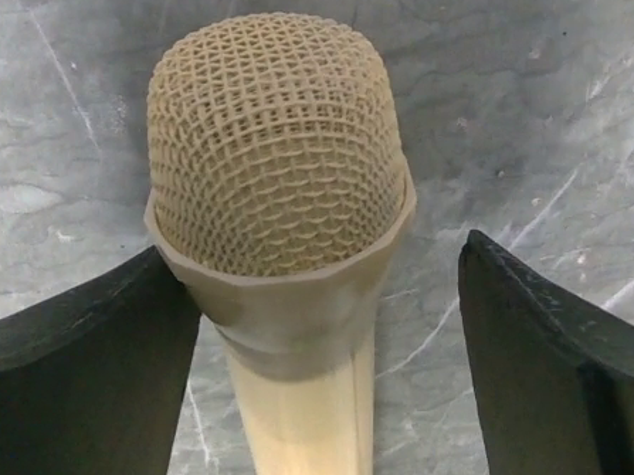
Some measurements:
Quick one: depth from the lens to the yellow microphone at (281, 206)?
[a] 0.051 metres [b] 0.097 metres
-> [b] 0.097 metres
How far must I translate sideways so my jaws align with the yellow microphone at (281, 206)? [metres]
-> 0.006 metres left
